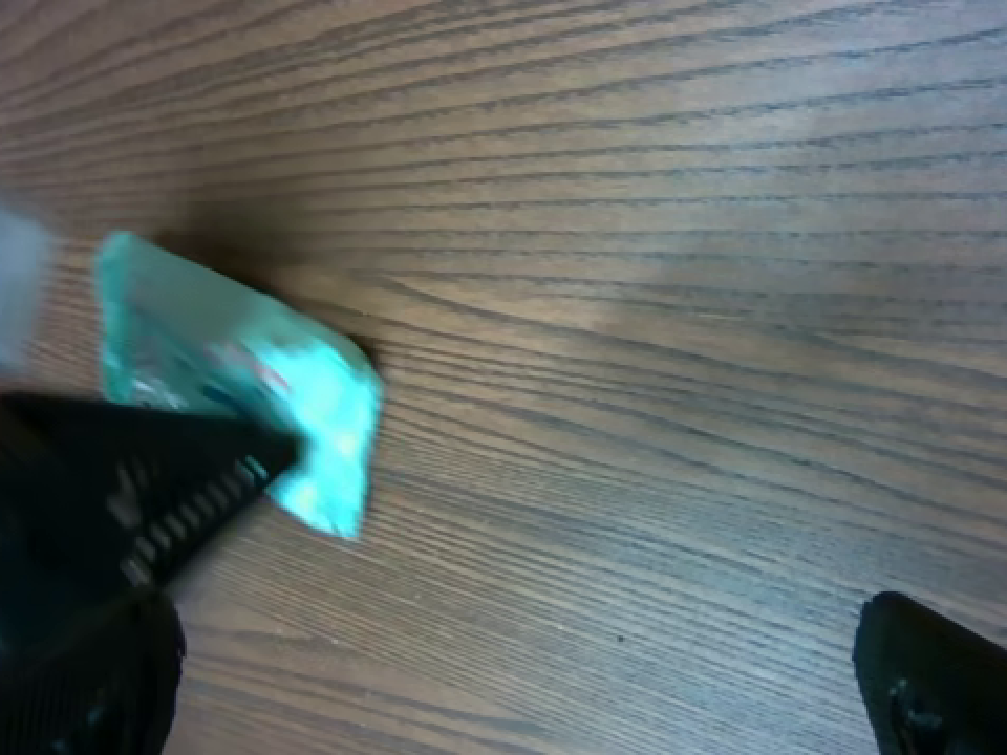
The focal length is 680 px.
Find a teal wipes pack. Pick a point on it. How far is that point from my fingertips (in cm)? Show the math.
Where the fingertips would meet: at (531, 624), depth ≈ 9.5 cm
Teal wipes pack: at (210, 349), depth ≈ 23.7 cm
Ahead = object depth - fingertip depth = 23.7 - 9.5 = 14.2 cm
Right of the fingertips ≈ -11.3 cm
Down from the fingertips ≈ -4.4 cm
Distance = √(ahead² + right² + down²) = √(14.2² + (-11.3)² + (-4.4)²) = 18.7 cm
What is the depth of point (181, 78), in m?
0.251
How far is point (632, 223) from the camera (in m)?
0.194
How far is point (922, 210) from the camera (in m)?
0.163
